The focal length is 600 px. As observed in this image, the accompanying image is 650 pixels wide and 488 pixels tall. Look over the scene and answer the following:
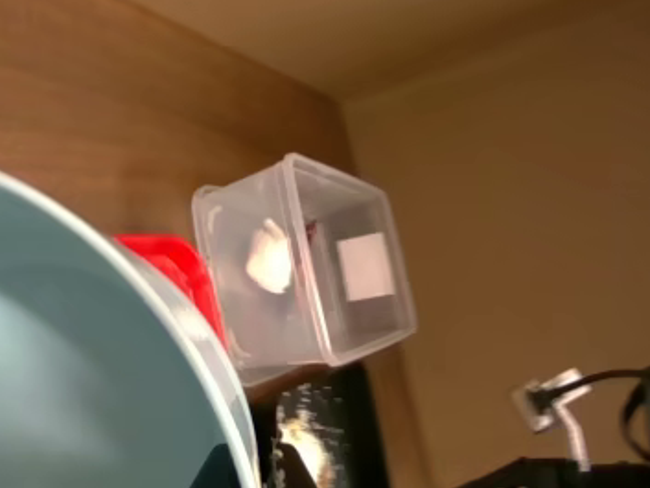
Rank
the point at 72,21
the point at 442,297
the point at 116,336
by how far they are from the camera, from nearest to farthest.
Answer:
the point at 116,336 < the point at 72,21 < the point at 442,297

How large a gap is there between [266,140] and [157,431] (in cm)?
60.8

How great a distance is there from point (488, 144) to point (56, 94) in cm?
68.6

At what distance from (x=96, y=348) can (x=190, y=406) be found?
2.4 centimetres

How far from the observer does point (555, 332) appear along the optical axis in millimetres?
910

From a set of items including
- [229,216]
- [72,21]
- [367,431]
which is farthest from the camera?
[367,431]

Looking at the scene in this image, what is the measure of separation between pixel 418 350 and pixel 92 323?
899 mm

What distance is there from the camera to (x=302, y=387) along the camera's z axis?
0.642m

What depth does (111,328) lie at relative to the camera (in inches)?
4.87

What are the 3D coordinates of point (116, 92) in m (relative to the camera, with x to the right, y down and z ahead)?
(-0.166, -0.121, 0.465)

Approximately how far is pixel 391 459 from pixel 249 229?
486 millimetres

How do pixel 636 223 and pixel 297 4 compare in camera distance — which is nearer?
pixel 297 4

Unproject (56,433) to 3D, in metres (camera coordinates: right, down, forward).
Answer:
(-0.060, 0.043, 0.127)

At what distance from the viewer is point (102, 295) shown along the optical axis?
0.398ft

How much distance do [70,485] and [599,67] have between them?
91.6cm

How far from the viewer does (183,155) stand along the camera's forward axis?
1.752ft

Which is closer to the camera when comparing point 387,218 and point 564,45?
point 387,218

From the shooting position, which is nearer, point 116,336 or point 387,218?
point 116,336

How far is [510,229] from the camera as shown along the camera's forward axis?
926mm

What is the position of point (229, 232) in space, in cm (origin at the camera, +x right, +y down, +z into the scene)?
(-8.4, -0.9, 51.8)

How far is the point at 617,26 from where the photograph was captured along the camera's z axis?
2.846ft

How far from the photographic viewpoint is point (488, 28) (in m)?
0.854

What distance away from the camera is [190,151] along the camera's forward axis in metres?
0.546
